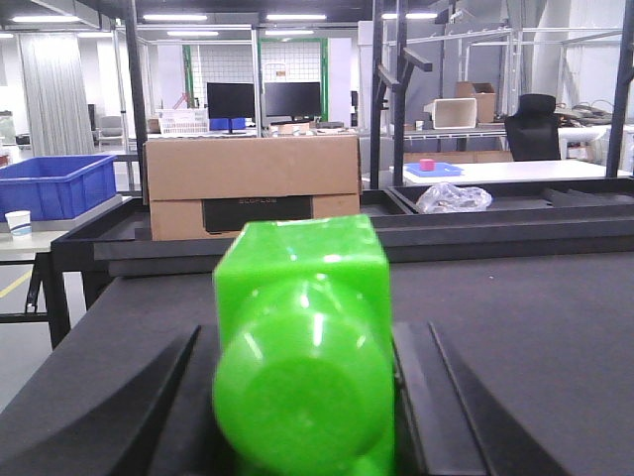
farther item, the belt at 554,327 vs the spot at 551,188: spot at 551,188
larger camera distance the cardboard box at 254,183 or the spot at 105,238: spot at 105,238
sensor-to-blue bin at 60,183 distance (cm): 151.3
